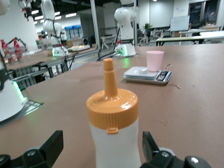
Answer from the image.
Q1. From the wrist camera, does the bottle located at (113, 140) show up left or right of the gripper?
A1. Right.

